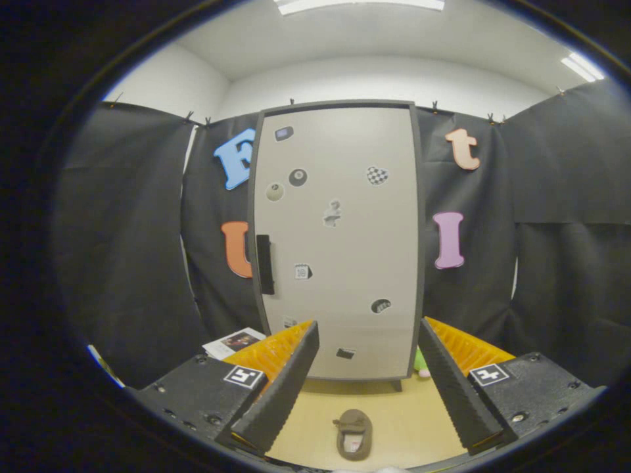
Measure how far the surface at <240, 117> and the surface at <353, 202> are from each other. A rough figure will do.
~113 cm.

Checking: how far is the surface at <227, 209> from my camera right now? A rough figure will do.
~106 cm.

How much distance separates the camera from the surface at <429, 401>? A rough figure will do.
~40 cm.

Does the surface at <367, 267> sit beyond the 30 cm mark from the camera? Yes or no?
Yes.

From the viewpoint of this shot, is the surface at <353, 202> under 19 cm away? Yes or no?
No.

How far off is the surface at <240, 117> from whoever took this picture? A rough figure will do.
~106 cm.

